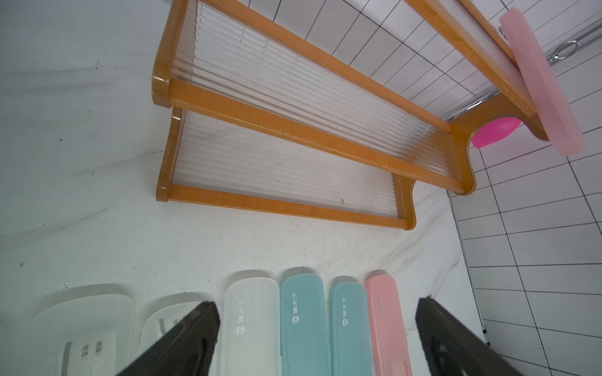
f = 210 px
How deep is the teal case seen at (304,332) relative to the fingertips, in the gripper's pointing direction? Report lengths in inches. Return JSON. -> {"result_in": 5.2}
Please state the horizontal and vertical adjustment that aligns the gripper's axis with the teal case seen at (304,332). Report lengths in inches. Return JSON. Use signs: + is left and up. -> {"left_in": 0.3, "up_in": -9.4}
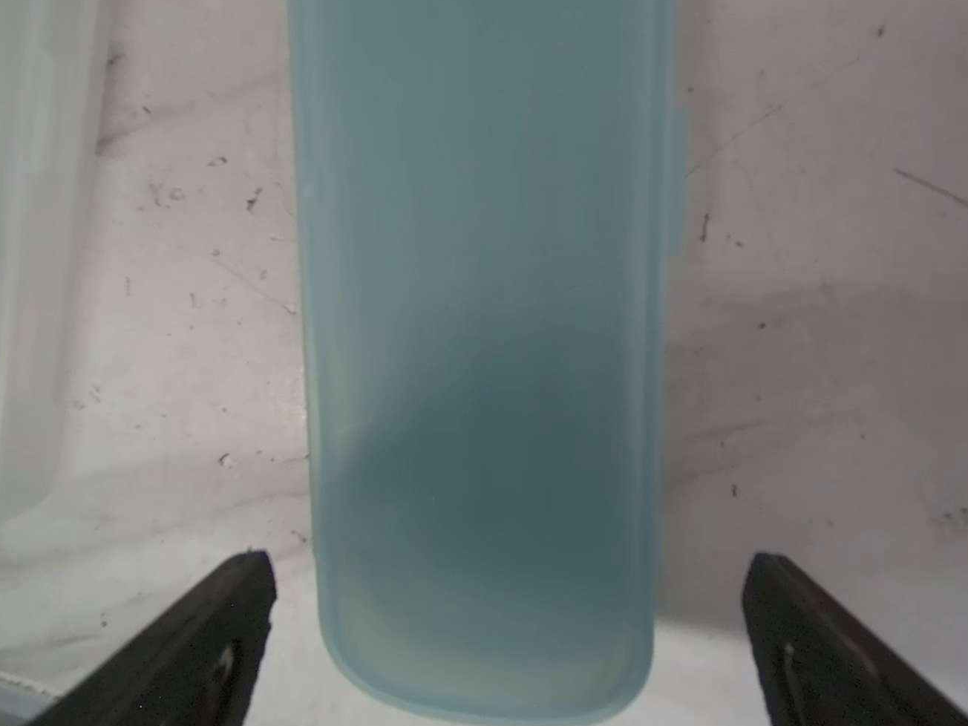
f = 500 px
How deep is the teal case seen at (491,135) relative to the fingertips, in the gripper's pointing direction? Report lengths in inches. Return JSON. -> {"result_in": 1.8}
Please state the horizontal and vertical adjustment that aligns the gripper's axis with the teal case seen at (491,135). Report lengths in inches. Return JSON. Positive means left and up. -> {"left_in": 0.2, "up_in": 2.7}
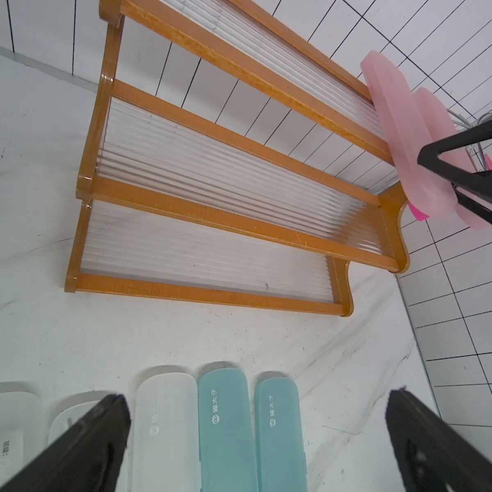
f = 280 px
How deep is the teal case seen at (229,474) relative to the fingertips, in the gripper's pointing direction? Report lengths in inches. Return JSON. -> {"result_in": 5.2}
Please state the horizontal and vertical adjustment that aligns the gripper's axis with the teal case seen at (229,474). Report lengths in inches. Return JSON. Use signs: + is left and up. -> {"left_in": 0.9, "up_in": -12.6}
